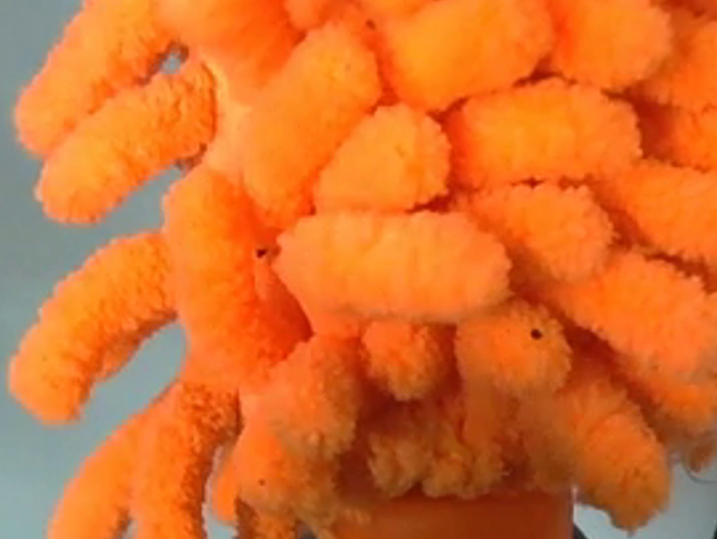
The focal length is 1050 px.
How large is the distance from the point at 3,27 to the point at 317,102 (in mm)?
527

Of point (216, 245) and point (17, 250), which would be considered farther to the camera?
point (17, 250)

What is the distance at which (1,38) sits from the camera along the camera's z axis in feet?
1.843

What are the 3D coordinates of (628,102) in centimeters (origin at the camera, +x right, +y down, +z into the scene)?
(2.1, -1.3, 8.3)

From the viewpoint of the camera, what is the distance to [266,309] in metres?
0.084

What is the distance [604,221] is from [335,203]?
2.0 cm

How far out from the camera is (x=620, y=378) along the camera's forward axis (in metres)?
0.084

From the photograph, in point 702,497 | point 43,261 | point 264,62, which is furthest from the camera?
point 43,261

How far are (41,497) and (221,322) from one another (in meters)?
0.424

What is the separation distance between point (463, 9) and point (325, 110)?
0.039ft

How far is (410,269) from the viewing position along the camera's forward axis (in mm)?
73

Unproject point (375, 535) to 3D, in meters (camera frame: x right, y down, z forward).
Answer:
(0.001, 0.023, 0.089)

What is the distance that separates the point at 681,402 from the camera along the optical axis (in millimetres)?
83

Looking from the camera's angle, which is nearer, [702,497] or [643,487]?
[643,487]

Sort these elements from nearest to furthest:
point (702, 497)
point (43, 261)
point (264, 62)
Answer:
point (264, 62) → point (702, 497) → point (43, 261)

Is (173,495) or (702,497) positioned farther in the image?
(702,497)

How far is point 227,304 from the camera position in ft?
0.272

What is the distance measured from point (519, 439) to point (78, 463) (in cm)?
42.5

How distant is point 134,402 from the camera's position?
0.487 meters

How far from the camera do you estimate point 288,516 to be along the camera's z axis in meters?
0.089

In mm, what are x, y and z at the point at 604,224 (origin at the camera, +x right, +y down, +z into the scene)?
(18, -3, 77)

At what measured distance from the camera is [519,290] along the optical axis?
0.081 metres

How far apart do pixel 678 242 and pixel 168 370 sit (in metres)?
0.430
